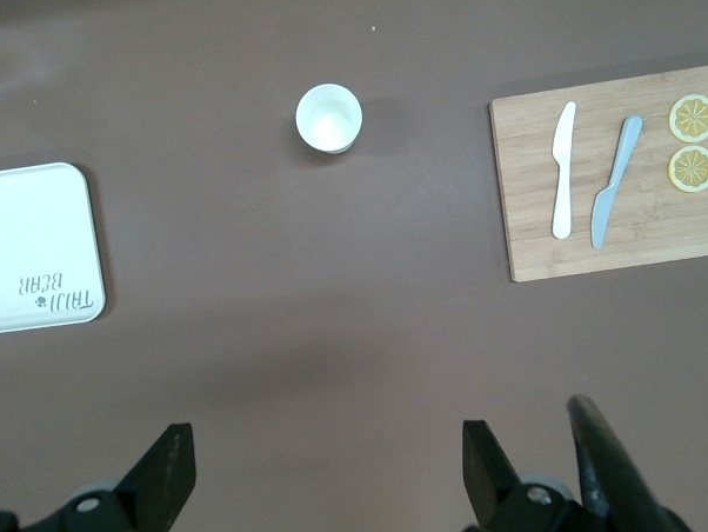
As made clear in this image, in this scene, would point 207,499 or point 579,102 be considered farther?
point 207,499

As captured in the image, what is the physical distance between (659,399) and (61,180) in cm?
86.4

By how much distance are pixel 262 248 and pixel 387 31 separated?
331 millimetres

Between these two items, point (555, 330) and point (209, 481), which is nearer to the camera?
point (555, 330)

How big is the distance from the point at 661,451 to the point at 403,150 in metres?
0.536

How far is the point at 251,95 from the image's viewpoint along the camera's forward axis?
1.983 ft

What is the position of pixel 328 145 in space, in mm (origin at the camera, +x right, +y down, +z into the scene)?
(-32, -154, 582)

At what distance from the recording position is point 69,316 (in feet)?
2.085

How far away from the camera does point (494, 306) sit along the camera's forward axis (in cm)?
60.8

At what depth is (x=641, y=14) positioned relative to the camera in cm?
57.1

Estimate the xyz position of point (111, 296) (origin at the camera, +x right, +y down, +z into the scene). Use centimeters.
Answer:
(-33.8, 4.2, 63.3)

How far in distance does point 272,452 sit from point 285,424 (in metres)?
0.045

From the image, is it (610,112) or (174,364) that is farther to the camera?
(174,364)

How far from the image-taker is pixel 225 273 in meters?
0.623

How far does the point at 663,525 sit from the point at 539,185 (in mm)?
546

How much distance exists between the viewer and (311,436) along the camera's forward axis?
0.633 m

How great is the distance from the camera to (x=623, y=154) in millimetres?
570

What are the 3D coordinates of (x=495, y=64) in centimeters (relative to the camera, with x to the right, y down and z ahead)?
(18.4, -26.3, 58.5)

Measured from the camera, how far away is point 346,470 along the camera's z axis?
0.634 metres

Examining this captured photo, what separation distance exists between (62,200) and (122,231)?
92 millimetres

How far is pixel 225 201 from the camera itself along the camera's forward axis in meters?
0.616
